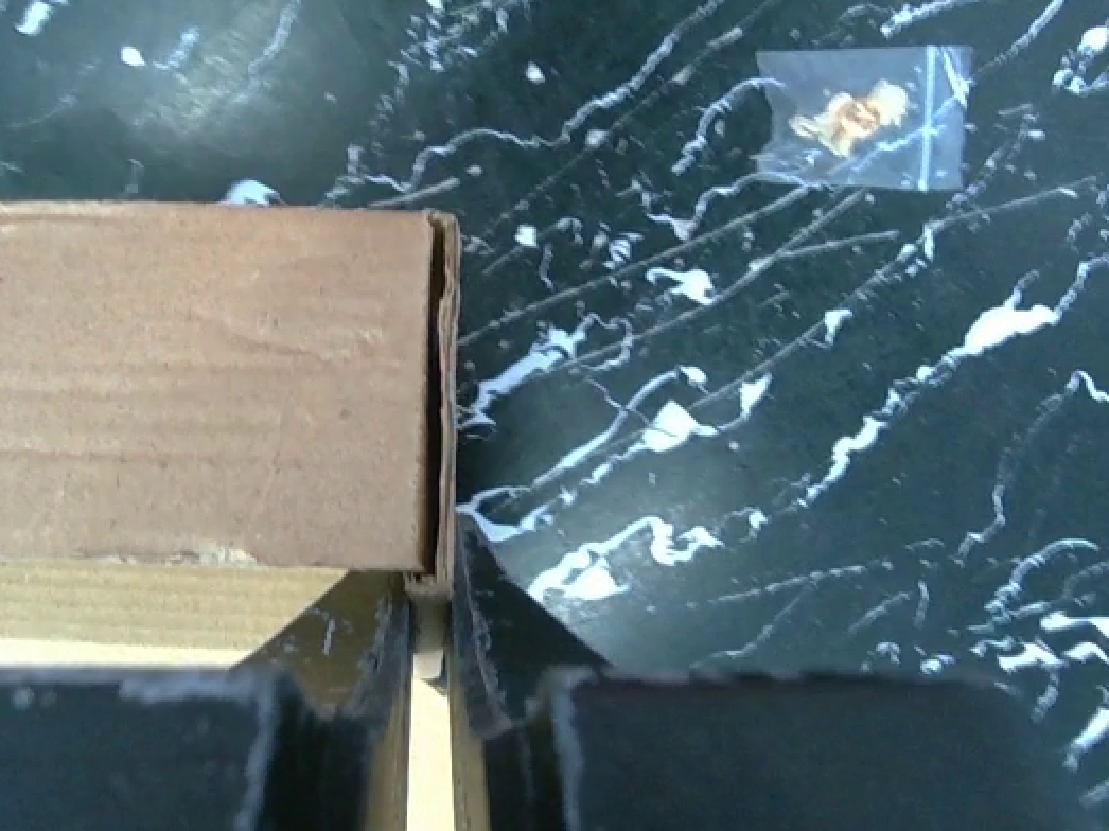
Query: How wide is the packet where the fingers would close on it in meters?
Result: ~0.039 metres.
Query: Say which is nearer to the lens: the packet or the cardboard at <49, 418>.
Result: The cardboard.
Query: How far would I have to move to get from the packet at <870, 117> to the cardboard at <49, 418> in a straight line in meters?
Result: ~0.249 metres.
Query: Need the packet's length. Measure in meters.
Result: ~0.057 metres.
